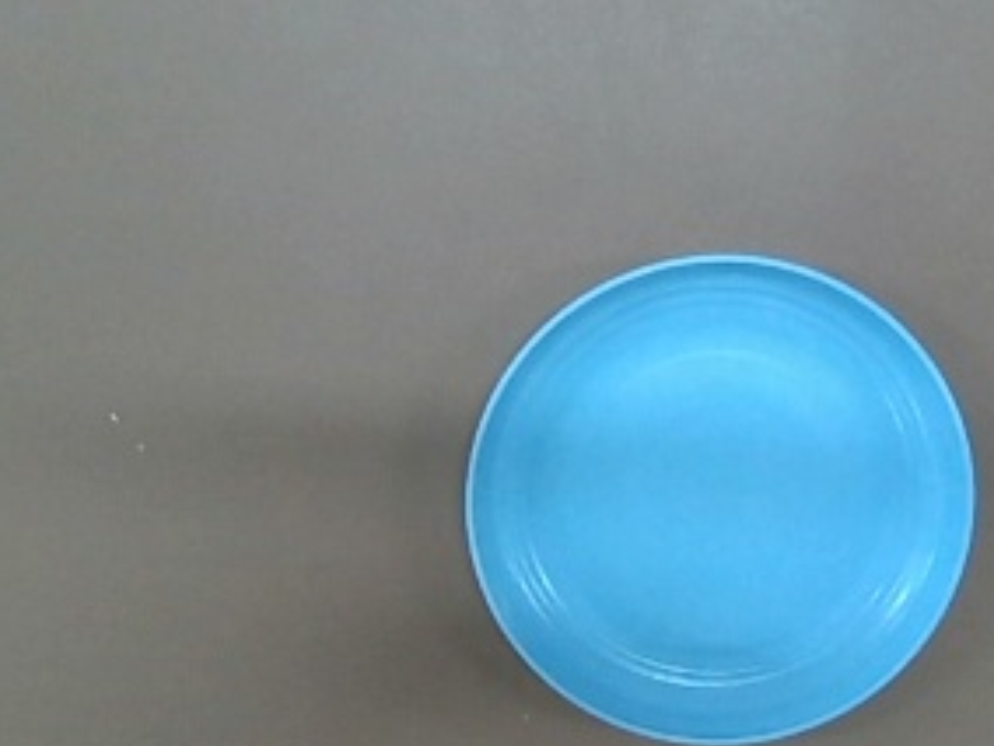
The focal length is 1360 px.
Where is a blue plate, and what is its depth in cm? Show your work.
Location: (719, 478)
Endpoints: (543, 676), (897, 322)
Size in pixels = sqrt((897 - 543)^2 + (676 - 322)^2) = 501 px
Real size ≈ 19.7 cm
Distance from the camera = focal length * real size / size in pixels = 1360 * 19.7 / 501 = 53.5 cm
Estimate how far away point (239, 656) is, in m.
0.57
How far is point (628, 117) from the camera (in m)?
0.52
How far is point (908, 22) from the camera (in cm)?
51.6
